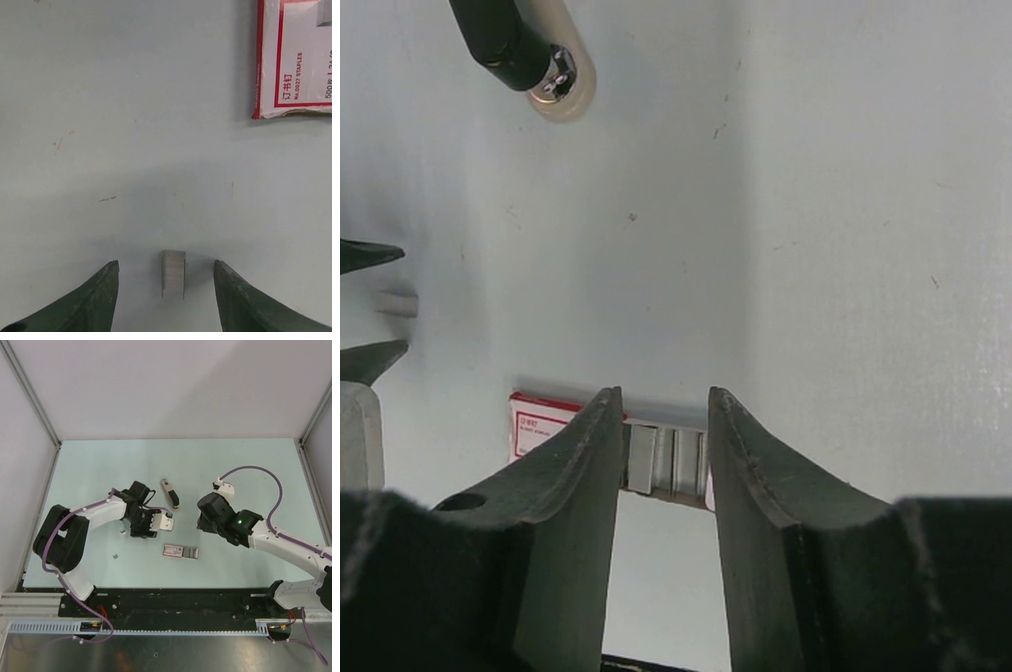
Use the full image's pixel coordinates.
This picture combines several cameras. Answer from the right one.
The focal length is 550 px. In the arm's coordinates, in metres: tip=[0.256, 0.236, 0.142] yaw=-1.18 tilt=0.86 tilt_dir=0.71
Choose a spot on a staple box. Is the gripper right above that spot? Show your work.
Staple box: pixel (539, 422)
Where the gripper would land: (755, 352)
Error right in the image ≈ -0.116 m
Error up in the image ≈ -0.040 m
Image right, in the arm's axes = (cos(yaw), sin(yaw)) = (cos(-1.18), sin(-1.18)) = (0.381, -0.925)
Image up, in the arm's axes = (-sin(yaw), cos(yaw)) = (0.925, 0.381)
Move = error right · image right + error up · image up = -0.116 · (0.381, -0.925) + (-0.040) · (0.925, 0.381) = (-0.081, 0.092) m
New position = tip + move = (0.256, 0.236) + (-0.081, 0.092) = (0.175, 0.328) m
Distance to move = √((-0.081)² + 0.092²) = 0.123 m
Lined up (within 0.02 m)? 0.123 ≥ 0.02, so no
